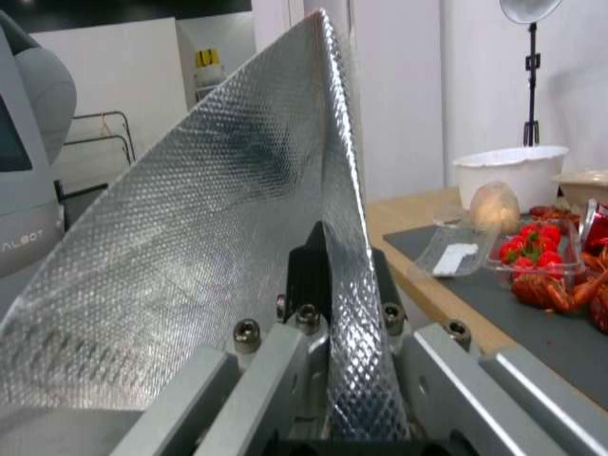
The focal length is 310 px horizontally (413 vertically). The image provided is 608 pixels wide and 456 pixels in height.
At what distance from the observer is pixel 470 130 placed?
1242 mm

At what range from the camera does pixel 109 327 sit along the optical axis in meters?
0.149

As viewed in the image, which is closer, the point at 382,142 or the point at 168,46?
the point at 382,142

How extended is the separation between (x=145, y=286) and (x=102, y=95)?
340.5cm

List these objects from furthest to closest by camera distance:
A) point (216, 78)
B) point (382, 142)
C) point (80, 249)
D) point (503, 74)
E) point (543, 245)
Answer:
point (216, 78)
point (382, 142)
point (503, 74)
point (543, 245)
point (80, 249)

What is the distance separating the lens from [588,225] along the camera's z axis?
40.0 cm

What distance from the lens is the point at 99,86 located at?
2.839m

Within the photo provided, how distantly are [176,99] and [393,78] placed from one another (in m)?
2.442

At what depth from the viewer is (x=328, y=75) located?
0.445ft

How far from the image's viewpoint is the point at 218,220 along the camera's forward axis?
0.164 metres

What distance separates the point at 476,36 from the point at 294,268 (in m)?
1.328

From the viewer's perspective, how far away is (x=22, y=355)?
13.1cm

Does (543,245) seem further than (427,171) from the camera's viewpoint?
No

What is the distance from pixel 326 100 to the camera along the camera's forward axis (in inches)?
5.56

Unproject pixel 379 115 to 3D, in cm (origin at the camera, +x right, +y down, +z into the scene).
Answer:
(31.9, -37.4, 133.5)

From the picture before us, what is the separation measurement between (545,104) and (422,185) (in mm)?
551

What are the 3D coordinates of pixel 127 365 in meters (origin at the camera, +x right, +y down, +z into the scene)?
(-0.088, 0.050, 0.151)

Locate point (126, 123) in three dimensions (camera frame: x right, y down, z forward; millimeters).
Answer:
(-1717, -765, 2915)

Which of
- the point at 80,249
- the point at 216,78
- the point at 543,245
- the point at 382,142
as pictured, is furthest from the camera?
the point at 216,78

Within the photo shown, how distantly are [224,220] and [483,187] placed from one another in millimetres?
557

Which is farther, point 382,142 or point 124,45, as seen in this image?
point 124,45

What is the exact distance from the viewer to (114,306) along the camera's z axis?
0.490 feet

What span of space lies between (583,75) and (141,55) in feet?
10.689
